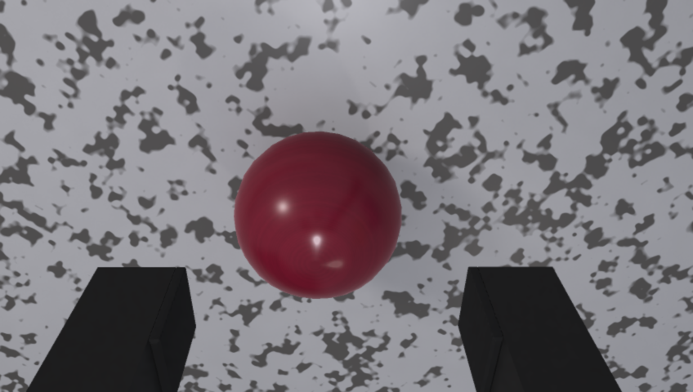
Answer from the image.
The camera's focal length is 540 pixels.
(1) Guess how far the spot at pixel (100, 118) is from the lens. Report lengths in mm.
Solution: Its depth is about 230 mm.
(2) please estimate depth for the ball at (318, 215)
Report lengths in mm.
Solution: I'd estimate 182 mm.
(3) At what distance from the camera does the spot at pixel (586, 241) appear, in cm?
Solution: It's roughly 26.4 cm from the lens.
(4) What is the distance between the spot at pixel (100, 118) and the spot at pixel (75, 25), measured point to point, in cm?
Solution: My estimate is 3.9 cm.
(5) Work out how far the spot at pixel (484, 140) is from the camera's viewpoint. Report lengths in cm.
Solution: Estimated at 23.7 cm.
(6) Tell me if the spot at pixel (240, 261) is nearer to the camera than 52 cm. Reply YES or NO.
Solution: YES
